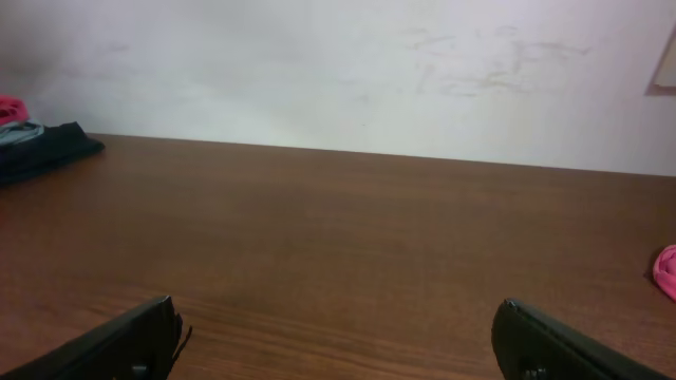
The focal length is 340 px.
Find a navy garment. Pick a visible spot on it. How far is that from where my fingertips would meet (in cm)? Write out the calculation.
Where the fingertips would meet: at (334, 314), depth ~ 9.5 cm
Navy garment: at (32, 157), depth ~ 54.3 cm
Forward = object depth - fingertip depth = 54.3 - 9.5 = 44.8 cm
Right of the fingertips ~ -48.4 cm
Down from the fingertips ~ -8.4 cm
Distance = sqrt(forward**2 + right**2 + down**2) = sqrt(44.8**2 + (-48.4)**2 + (-8.4)**2) = 66.5 cm
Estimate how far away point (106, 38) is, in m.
0.62
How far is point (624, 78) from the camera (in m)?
0.49
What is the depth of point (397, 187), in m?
0.51
